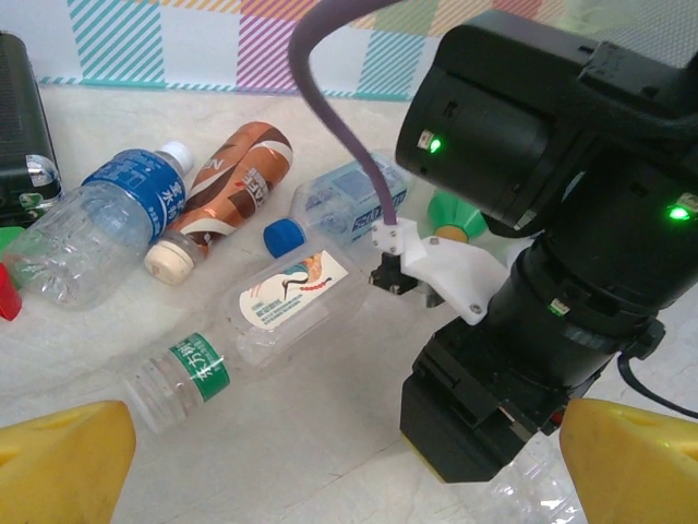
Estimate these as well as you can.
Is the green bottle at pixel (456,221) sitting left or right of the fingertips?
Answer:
right
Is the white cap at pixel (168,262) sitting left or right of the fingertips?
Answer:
left
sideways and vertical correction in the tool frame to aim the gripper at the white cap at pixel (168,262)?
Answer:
left by 12.5 centimeters; down by 6.1 centimeters
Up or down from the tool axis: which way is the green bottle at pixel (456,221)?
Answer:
down
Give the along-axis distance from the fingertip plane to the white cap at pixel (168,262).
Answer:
20.8 centimeters
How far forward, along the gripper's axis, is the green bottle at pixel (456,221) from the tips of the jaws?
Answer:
30.2 centimeters
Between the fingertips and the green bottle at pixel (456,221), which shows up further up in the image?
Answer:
the green bottle at pixel (456,221)
